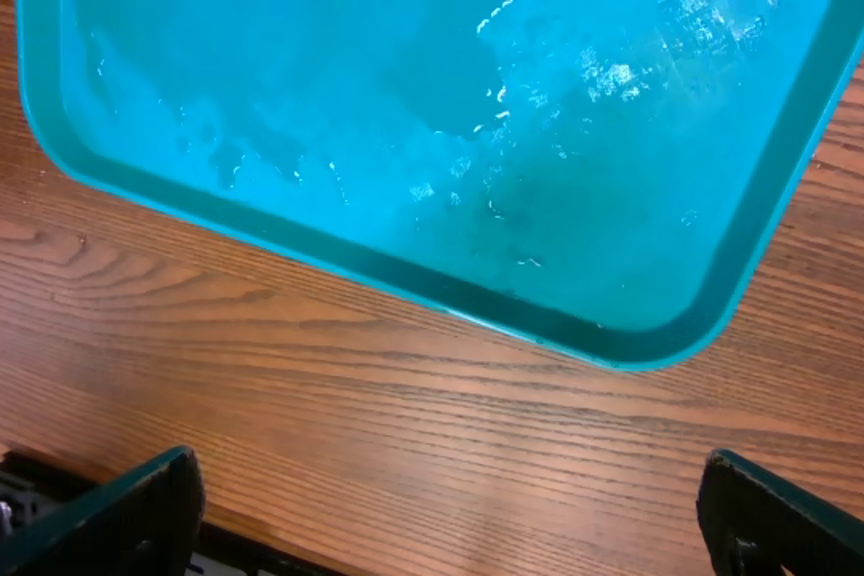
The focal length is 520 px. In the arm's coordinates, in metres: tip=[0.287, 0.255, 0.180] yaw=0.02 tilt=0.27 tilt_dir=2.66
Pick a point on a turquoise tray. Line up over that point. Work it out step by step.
Turquoise tray: pixel (525, 159)
Going straight down, the gripper lands at: (536, 250)
Offset right in the picture ≈ -0.008 m
Offset up in the picture ≈ 0.045 m
Picture right, in the arm's axes = (cos(yaw), sin(yaw)) = (cos(0.02), sin(0.02)) = (1.000, 0.020)
Picture up, in the arm's axes = (-sin(yaw), cos(yaw)) = (-0.020, 1.000)
Move = offset right × picture right + offset up × picture up = -0.008 × (1.000, 0.020) + 0.045 × (-0.020, 1.000) = (-0.009, 0.045) m
New position = tip + move = (0.287, 0.255) + (-0.009, 0.045) = (0.278, 0.300) m
Distance to move = √((-0.009)² + 0.045²) = 0.046 m
Lined up before moving (within 0.02 m)? 0.046 ≥ 0.02, so no
